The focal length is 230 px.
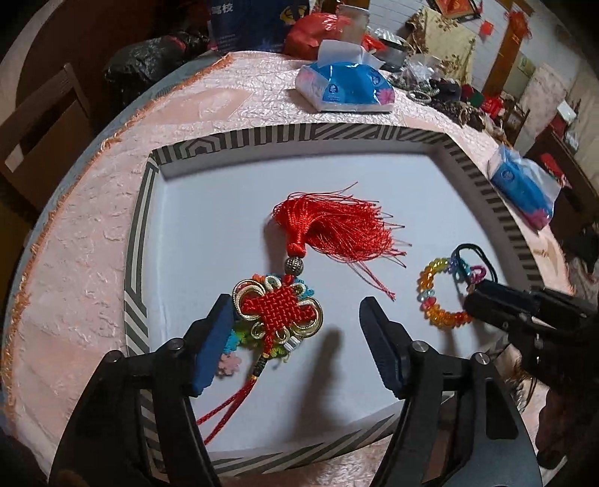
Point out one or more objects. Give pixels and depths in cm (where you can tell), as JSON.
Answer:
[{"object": "striped-rim tray", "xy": [300, 135], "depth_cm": 19.3}, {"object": "rainbow bead bracelet", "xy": [436, 296]}, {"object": "pink tablecloth", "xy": [94, 244]}, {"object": "red tassel", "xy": [337, 225], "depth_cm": 17.0}, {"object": "brown chair", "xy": [41, 139]}, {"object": "red Chinese knot ornament", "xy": [279, 309], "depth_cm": 12.2}]

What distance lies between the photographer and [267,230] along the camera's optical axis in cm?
16.6

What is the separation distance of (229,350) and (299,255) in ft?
0.229

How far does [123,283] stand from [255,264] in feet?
0.342

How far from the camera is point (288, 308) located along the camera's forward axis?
12.3 cm

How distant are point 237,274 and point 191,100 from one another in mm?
306

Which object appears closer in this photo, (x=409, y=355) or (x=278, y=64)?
(x=409, y=355)

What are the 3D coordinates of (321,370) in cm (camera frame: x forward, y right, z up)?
(12.1, 1.5, -7.4)

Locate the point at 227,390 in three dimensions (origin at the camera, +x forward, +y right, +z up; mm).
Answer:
(110, -40, -83)

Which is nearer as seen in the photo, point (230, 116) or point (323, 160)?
point (323, 160)

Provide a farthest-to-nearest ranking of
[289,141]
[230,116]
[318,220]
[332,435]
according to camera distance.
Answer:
[230,116], [289,141], [318,220], [332,435]

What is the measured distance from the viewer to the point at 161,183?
0.569ft

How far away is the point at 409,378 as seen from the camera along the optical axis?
6.1 centimetres

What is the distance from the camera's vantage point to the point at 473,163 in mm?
199

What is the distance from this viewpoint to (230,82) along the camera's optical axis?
12.63 inches

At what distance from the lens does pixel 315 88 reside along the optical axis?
26.4cm

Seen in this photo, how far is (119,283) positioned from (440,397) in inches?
7.79

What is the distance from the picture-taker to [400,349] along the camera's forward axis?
2.89 inches
